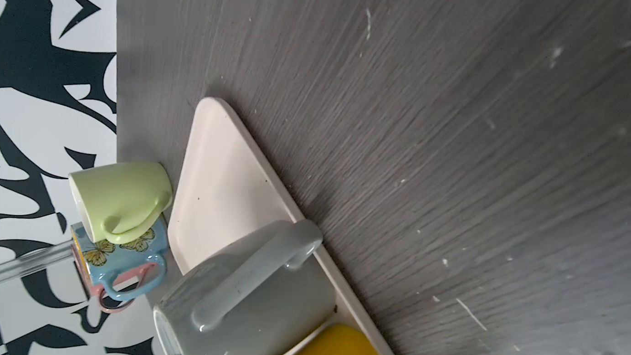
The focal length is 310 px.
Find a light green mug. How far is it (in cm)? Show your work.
Location: (123, 193)
Edges: (115, 163), (133, 240)
Size in the image = √((133 - 115)² + (240 - 163)²) = 79 px
Physical size ≈ 9.5 cm
Depth = focal length · physical size / size in the image = 310 · 9.5 / 79 = 37.3 cm
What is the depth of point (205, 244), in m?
0.369
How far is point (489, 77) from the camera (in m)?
0.114
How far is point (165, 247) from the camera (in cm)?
46.7
